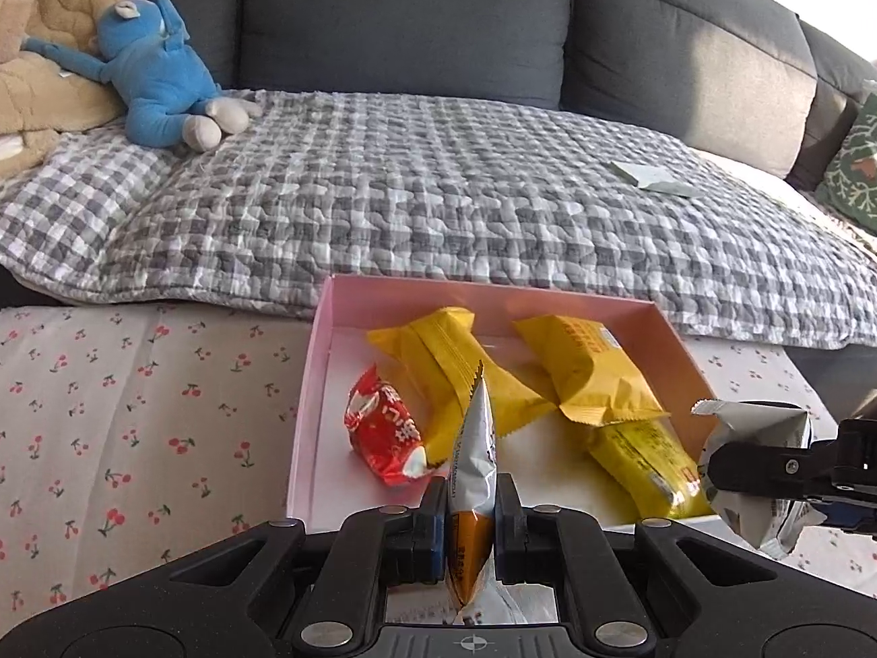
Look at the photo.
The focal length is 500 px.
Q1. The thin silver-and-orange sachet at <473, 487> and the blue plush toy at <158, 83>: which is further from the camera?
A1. the blue plush toy

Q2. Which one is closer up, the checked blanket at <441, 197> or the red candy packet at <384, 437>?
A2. the red candy packet

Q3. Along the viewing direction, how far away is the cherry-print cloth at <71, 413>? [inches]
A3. around 9.9 inches

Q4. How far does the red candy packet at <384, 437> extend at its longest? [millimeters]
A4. around 60 millimeters

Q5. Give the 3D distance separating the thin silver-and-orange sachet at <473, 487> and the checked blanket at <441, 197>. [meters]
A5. around 0.339 meters

